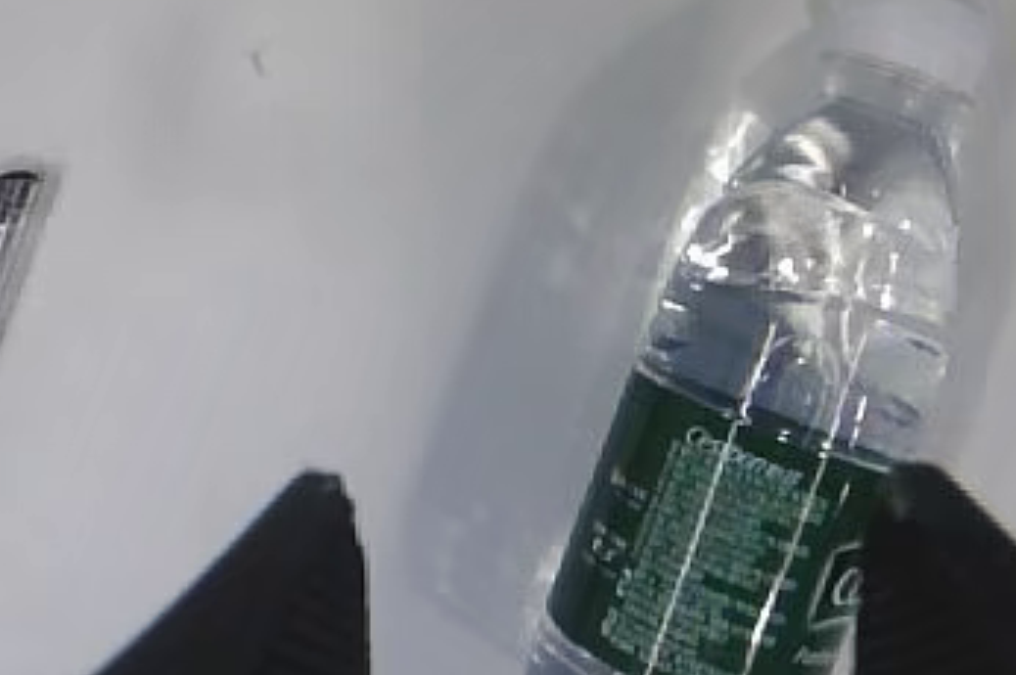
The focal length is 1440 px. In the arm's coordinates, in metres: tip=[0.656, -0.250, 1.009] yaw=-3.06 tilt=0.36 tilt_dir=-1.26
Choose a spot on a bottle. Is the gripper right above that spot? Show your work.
Bottle: pixel (700, 614)
Going straight down, the gripper lands at: (661, 245)
Offset right in the picture ≈ 0.009 m
Offset up in the picture ≈ -0.064 m
Picture right, in the arm's axes = (cos(yaw), sin(yaw)) = (cos(-3.06), sin(-3.06)) = (-0.997, -0.082)
Picture up, in the arm's axes = (-sin(yaw), cos(yaw)) = (0.082, -0.997)
Move = offset right · picture right + offset up · picture up = 0.009 · (-0.997, -0.082) + (-0.064) · (0.082, -0.997) = (-0.014, 0.063) m
New position = tip + move = (0.656, -0.250) + (-0.014, 0.063) = (0.642, -0.187) m
Length of the move = √((-0.014)² + 0.063²) = 0.065 m
Lined up (within 0.02 m)? 0.065 ≥ 0.02, so no
